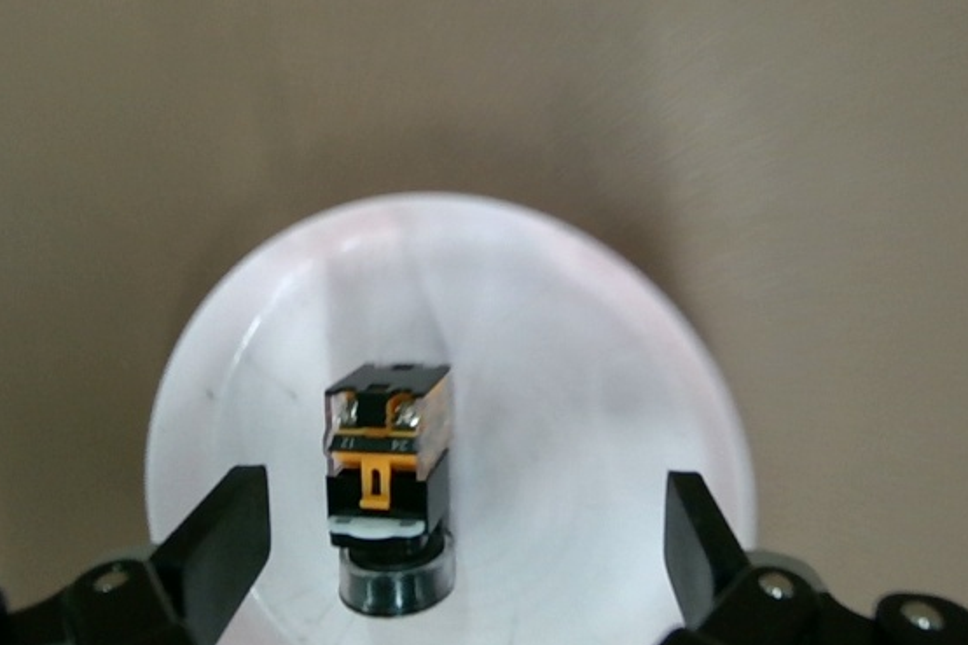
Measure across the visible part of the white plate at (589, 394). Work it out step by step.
Real size ≈ 18.0 cm
Edge pixels: (151, 425), (739, 425)
Apparent size = 739 - 151 = 588 px
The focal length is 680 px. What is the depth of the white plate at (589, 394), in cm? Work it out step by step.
Depth = focal length * real size / apparent size = 680 * 18.0 / 588 = 20.8 cm
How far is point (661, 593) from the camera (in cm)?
20.2
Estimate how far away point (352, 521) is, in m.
0.181
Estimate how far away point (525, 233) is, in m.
0.195
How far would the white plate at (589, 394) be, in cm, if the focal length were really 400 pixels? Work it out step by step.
Depth = focal length * real size / apparent size = 400 * 18.0 / 588 = 12.2 cm
